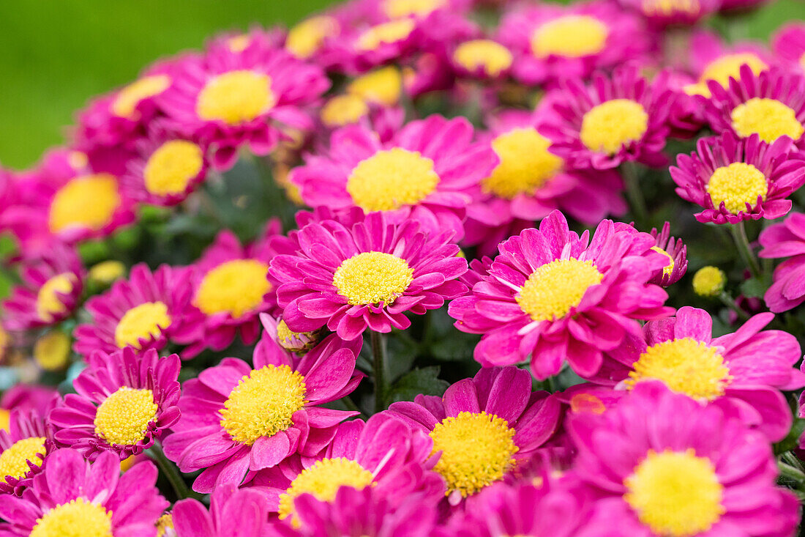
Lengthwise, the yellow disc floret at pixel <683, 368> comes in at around 2 cm.
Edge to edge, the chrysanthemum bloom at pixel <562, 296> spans 4 cm.
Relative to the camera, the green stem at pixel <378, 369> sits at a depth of 25 cm.
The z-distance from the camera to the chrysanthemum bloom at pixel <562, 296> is 22 cm.
